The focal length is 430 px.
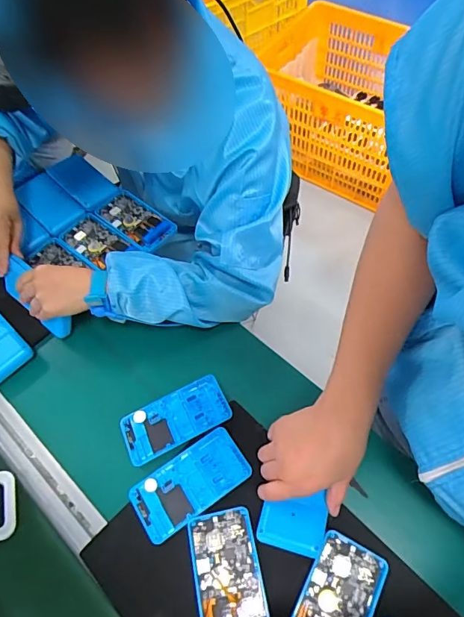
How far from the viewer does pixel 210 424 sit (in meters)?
0.542

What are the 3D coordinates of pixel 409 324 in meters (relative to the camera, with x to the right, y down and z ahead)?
(0.169, 0.016, 0.410)

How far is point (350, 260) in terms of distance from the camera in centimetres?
148.5

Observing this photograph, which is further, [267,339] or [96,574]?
[267,339]

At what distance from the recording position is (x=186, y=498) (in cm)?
50.3

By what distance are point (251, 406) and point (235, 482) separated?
100mm

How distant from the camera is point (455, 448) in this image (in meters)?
0.352

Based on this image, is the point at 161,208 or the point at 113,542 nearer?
the point at 113,542

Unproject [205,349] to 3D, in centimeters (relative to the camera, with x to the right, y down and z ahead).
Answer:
(-3.7, 5.8, 60.2)

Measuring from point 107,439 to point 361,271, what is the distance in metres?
0.384

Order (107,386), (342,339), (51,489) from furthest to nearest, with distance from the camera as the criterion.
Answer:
(107,386) → (51,489) → (342,339)

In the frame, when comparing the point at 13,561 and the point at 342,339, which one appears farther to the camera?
the point at 13,561

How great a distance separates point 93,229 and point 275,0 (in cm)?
129.1

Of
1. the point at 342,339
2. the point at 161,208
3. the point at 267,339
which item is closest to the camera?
the point at 342,339

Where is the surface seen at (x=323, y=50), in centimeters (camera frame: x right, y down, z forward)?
(37.2, -104.5, 173.8)

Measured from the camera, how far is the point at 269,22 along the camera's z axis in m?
1.539

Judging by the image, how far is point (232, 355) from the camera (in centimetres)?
59.9

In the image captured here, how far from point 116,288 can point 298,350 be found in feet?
3.205

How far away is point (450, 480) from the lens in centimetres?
36.2

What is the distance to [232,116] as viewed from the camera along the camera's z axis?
1.890 ft

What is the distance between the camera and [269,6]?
149.7 cm

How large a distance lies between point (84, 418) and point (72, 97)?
423 millimetres

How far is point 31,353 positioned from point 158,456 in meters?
0.243
